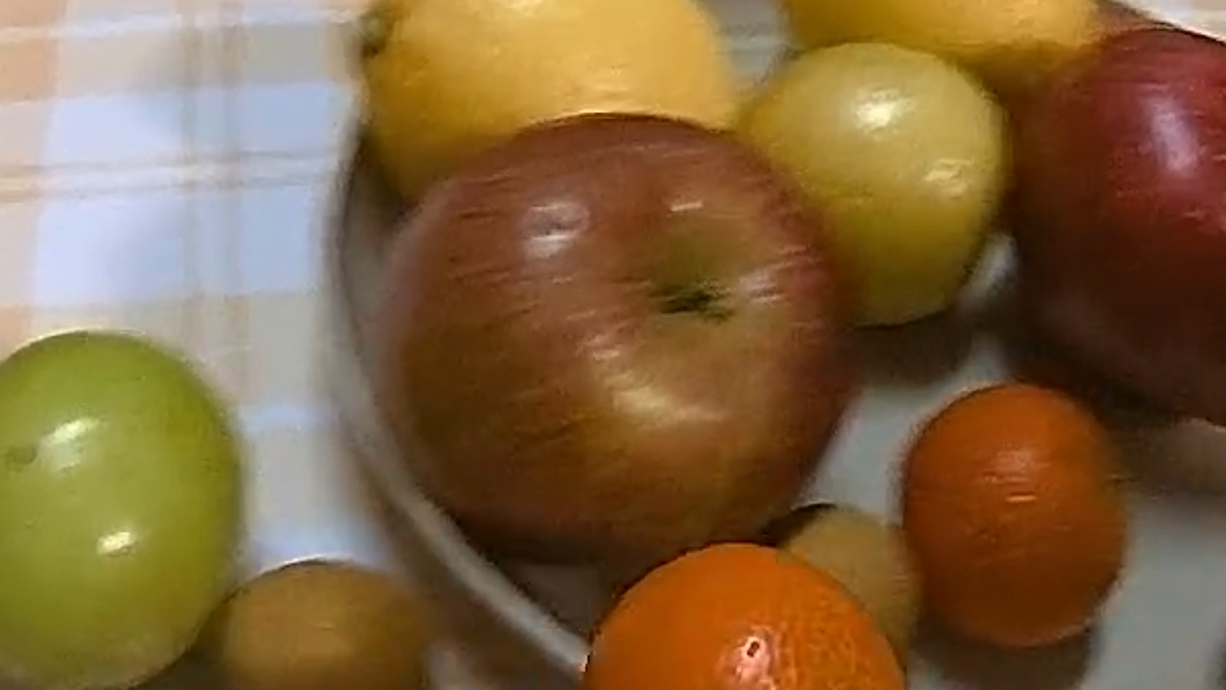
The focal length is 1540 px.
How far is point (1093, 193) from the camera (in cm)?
22.7
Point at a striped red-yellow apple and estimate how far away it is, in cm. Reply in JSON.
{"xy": [619, 334], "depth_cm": 18.3}
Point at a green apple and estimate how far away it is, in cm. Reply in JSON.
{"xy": [86, 506], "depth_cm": 17.6}
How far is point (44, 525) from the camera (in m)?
0.173
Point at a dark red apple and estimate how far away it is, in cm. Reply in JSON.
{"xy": [1194, 222], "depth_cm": 22.2}
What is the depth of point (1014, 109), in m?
0.263
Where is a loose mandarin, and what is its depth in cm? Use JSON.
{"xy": [1012, 512], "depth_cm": 20.8}
